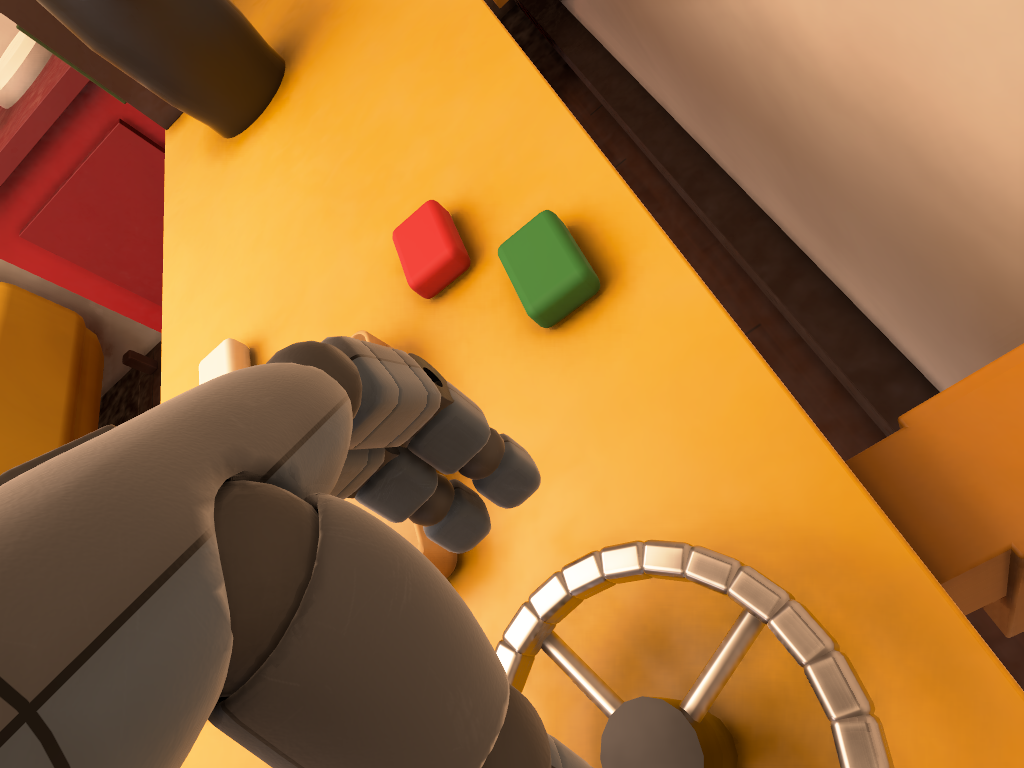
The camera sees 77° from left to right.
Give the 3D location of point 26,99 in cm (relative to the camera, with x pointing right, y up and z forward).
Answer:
(-109.0, 63.9, 145.8)

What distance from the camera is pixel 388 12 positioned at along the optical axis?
61.7cm

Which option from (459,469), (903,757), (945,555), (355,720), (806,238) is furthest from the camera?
(806,238)

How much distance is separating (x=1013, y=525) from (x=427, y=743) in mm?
267

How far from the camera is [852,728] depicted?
0.171 m

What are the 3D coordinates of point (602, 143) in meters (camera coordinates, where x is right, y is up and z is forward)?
(0.230, 0.611, 1.650)

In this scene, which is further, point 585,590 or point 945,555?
point 945,555

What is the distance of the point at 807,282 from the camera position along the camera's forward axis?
3.546ft

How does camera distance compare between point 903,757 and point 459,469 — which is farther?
point 903,757

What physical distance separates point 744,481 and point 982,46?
0.288 m

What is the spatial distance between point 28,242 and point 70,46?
107.2 cm

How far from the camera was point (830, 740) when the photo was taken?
0.696 feet

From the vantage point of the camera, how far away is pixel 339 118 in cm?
58.8

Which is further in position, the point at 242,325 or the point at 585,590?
the point at 242,325

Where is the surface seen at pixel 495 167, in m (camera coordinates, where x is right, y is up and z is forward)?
(-0.011, 0.144, 0.431)

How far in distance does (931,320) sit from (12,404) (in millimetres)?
2245

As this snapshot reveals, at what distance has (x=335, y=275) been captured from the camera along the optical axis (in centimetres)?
49.0

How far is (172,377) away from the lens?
0.575m

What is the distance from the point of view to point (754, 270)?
1.145 m

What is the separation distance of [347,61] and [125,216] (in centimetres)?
126.1

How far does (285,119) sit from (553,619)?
60.0 centimetres

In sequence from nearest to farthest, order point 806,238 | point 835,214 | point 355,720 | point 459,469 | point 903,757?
point 355,720 < point 459,469 < point 903,757 < point 835,214 < point 806,238

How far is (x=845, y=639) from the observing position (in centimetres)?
22.1
